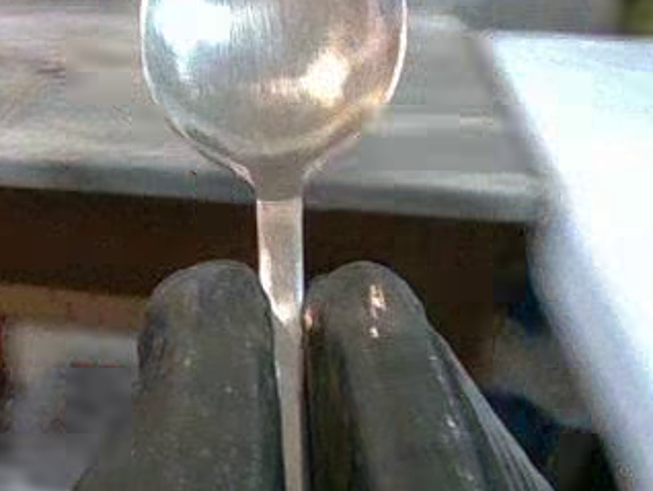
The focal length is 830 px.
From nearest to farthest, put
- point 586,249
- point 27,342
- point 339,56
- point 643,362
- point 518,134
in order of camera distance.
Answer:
1. point 339,56
2. point 643,362
3. point 586,249
4. point 518,134
5. point 27,342

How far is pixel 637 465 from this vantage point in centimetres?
28.5

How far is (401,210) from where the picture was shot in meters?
0.410

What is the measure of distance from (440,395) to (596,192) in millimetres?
360

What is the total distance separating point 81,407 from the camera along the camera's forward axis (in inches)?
35.23

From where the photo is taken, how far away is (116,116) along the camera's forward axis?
46.1 cm

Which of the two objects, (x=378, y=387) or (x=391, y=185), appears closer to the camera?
(x=378, y=387)

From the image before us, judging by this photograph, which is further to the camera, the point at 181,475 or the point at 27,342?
the point at 27,342

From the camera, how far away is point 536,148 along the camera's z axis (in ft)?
1.493

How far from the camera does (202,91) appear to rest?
119 millimetres

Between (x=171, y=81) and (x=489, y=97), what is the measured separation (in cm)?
43.7

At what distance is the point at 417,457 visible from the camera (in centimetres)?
6.3

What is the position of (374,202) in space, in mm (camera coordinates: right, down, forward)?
(22, -21, 409)

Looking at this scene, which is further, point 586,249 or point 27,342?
point 27,342

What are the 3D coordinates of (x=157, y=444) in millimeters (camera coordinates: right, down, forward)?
(-13, 15, 63)

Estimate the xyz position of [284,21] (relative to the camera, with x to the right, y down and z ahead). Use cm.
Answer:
(-0.6, -3.1, 11.7)

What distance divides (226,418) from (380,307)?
0.078 feet

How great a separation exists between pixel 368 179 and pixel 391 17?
0.282m

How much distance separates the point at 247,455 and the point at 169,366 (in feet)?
0.048

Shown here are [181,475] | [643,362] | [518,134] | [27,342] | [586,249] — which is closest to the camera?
[181,475]

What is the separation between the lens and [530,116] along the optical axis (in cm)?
51.6

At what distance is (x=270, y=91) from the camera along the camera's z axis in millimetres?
117

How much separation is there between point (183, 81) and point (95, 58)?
47.4 cm
